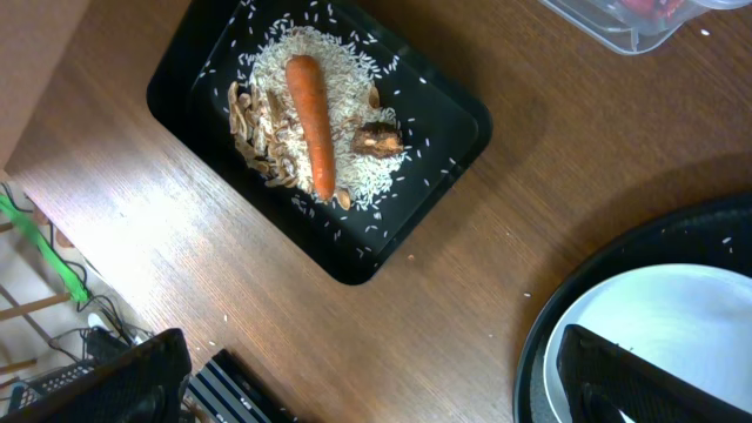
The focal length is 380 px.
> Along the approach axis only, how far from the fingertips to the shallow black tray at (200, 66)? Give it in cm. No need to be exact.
Estimated 32 cm.
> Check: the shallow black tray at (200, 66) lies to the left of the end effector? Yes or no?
Yes
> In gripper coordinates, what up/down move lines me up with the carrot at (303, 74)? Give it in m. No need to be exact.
The TCP, moving up or down in the tool frame to center on the carrot at (303, 74), needs to go 0.04 m up.
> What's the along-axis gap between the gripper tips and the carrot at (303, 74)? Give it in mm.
Around 266 mm to go.
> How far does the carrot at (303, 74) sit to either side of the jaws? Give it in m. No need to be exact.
Roughly 0.06 m to the left for the carrot at (303, 74).
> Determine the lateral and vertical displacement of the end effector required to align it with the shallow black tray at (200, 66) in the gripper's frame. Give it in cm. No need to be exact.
The alignment correction needed for the shallow black tray at (200, 66) in the gripper frame is 17 cm to the left and 4 cm up.
